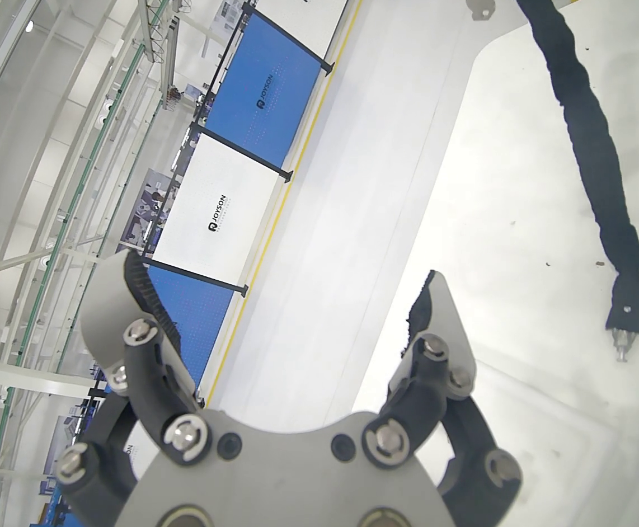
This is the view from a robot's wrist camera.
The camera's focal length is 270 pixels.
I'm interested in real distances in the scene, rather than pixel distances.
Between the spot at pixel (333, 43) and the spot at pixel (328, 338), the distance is 12 feet.
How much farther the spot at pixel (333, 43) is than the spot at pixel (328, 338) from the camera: 5 feet.
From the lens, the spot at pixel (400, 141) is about 6 feet away.
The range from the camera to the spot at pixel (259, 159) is 10 feet.
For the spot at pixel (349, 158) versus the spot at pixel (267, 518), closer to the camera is the spot at pixel (267, 518).
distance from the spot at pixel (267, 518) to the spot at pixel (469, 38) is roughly 7 feet
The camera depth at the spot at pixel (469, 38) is 5 feet.
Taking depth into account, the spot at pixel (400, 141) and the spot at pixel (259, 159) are 6 feet apart.
